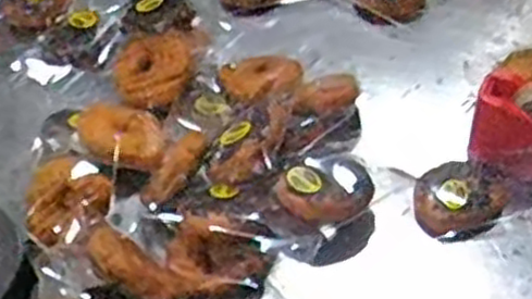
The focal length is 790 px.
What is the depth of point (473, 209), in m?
0.903
